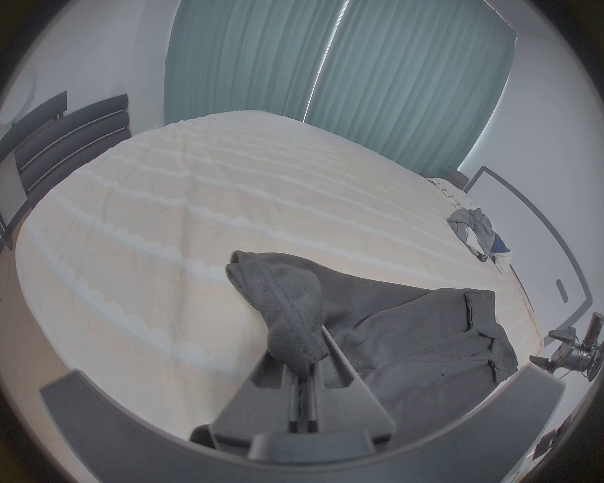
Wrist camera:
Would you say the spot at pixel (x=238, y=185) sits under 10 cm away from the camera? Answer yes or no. No
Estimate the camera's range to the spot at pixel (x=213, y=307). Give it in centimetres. 13 cm
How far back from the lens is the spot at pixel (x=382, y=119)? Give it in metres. 1.16 m
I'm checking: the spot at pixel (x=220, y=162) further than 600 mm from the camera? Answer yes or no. No
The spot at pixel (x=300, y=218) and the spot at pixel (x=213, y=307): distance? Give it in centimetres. 17 cm
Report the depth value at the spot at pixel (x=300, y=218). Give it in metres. 0.25 m
